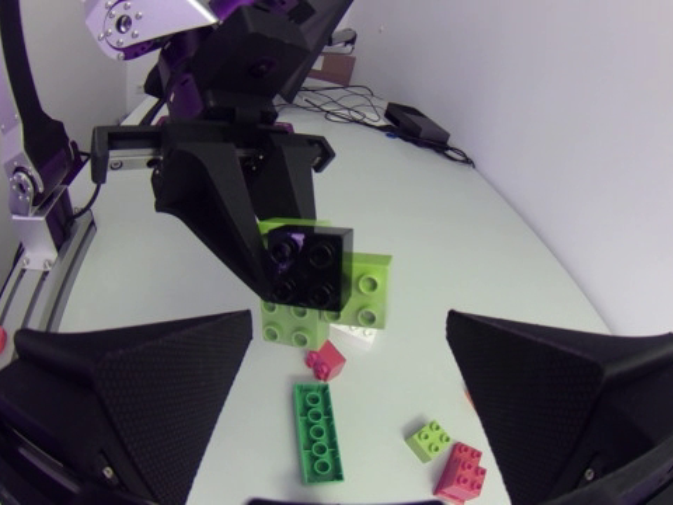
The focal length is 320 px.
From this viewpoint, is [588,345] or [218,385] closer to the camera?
[588,345]

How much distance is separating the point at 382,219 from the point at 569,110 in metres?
0.535

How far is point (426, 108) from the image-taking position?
114.3 cm

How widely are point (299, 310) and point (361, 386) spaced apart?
0.196 meters

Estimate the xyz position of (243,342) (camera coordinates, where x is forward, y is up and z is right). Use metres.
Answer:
(0.107, -0.032, -0.033)

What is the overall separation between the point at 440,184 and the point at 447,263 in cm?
29.8

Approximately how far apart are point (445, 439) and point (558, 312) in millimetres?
364

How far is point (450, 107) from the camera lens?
997mm

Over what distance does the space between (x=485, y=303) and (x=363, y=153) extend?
1.539ft

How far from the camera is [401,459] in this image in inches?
9.86

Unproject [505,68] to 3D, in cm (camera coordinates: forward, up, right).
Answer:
(71.9, 53.3, 48.6)

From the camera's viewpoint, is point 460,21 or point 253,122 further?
point 460,21

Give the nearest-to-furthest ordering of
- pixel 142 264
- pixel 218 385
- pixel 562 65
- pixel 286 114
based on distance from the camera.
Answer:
pixel 218 385 < pixel 142 264 < pixel 562 65 < pixel 286 114

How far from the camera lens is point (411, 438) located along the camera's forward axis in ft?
0.841

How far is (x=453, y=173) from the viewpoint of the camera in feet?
2.619

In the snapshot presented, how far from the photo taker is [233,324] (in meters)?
0.099

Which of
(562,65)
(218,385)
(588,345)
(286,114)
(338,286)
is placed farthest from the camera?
(286,114)

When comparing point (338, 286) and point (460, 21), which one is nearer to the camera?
point (338, 286)

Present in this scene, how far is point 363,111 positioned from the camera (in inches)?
40.10

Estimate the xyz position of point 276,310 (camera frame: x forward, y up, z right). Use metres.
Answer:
(0.149, -0.028, -0.028)

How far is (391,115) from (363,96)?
0.290 m

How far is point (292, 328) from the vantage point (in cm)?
15.0

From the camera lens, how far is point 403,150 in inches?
32.47
